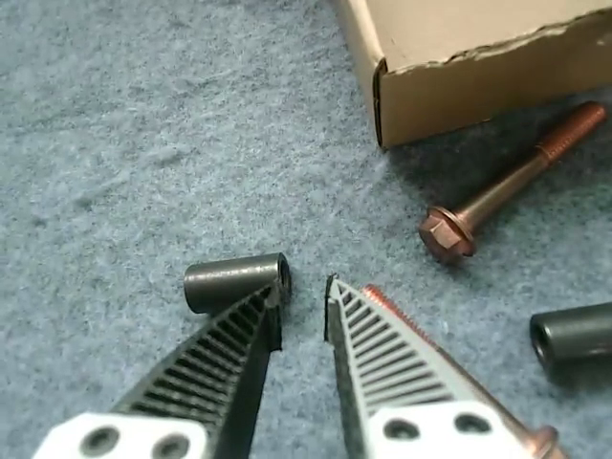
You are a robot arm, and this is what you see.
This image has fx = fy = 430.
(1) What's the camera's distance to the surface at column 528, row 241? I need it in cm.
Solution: 14.3 cm
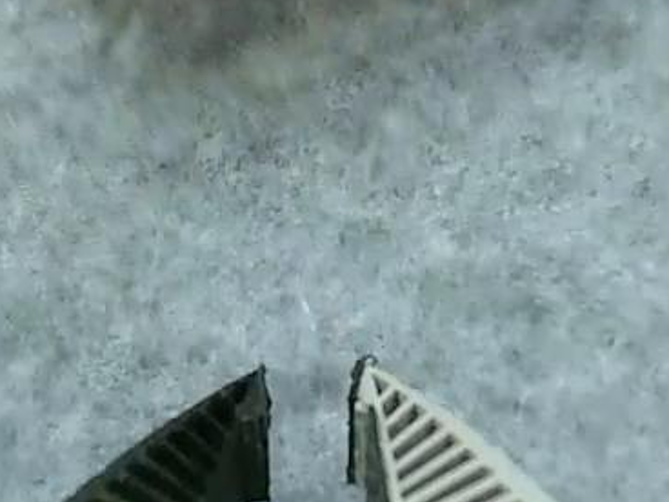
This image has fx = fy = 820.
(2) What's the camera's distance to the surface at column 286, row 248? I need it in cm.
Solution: 14.1 cm
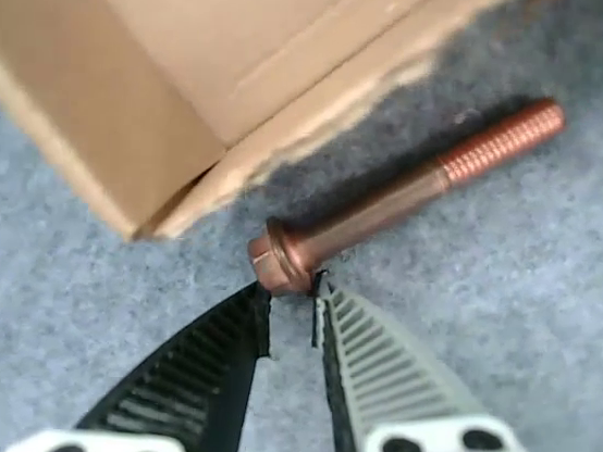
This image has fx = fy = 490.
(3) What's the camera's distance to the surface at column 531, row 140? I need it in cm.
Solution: 10.4 cm
